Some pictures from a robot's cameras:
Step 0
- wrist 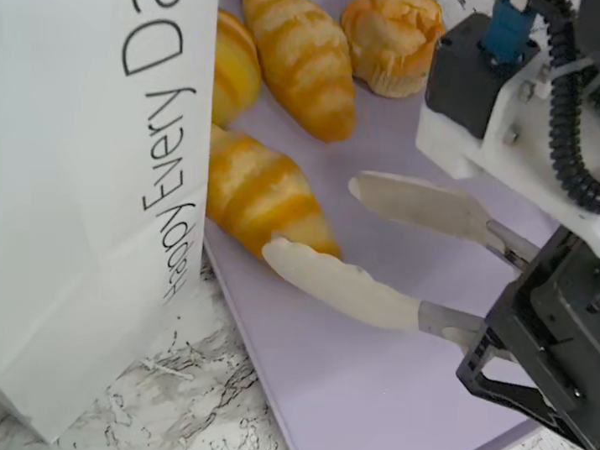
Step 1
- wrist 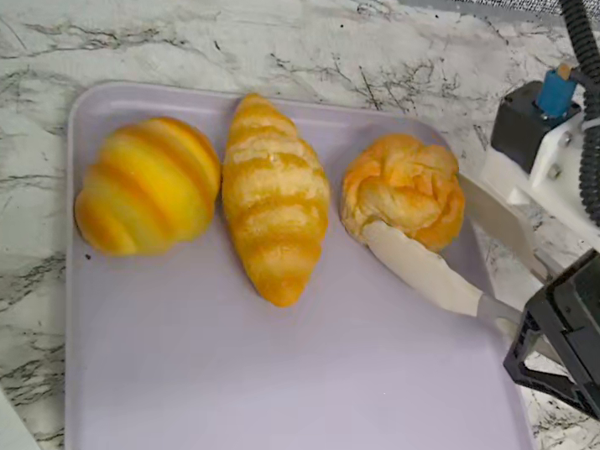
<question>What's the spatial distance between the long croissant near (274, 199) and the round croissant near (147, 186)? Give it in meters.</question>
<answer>0.070</answer>
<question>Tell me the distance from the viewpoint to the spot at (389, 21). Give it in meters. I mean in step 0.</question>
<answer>0.433</answer>
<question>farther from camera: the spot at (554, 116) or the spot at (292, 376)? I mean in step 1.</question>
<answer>spot at (292, 376)</answer>
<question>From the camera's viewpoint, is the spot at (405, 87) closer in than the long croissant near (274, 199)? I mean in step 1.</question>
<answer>no</answer>
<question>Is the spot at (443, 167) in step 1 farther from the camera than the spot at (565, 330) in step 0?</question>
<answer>yes</answer>
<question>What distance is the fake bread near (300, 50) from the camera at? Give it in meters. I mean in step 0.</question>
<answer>0.412</answer>
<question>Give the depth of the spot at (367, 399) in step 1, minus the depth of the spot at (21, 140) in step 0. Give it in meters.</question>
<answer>0.174</answer>
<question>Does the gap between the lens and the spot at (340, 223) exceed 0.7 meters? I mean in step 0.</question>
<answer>no</answer>
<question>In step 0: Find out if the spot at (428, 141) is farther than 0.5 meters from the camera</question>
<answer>no</answer>
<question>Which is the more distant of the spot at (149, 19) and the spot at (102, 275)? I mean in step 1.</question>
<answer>spot at (149, 19)</answer>
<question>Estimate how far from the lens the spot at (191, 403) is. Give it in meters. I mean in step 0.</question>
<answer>0.321</answer>
